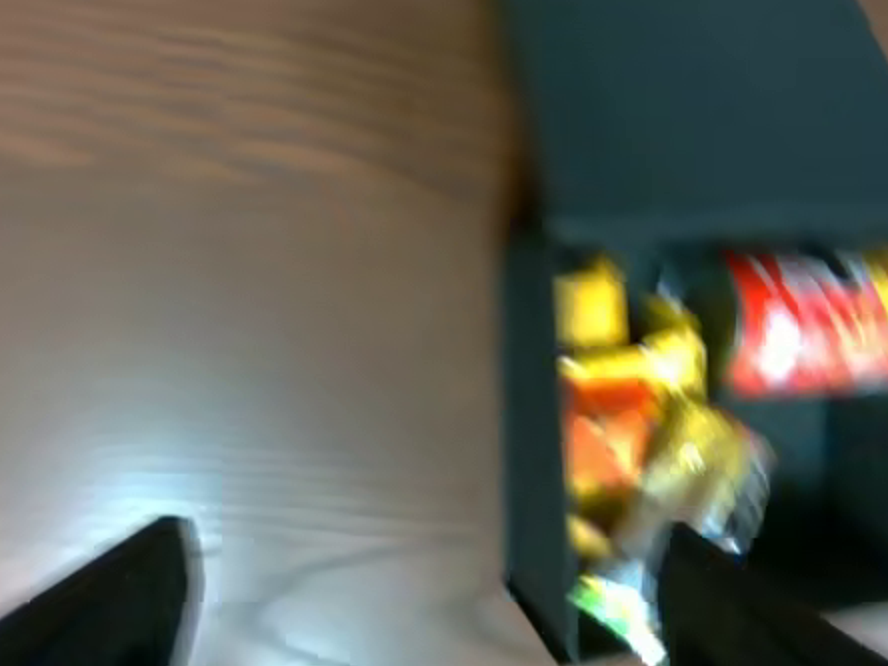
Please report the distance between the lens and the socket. I can't see the socket here.
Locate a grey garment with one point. I can't spot any grey garment.
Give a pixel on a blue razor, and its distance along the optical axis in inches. I can't tell, because I don't see any blue razor.
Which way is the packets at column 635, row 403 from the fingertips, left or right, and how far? right by 4 inches
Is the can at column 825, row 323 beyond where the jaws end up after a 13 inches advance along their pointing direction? no
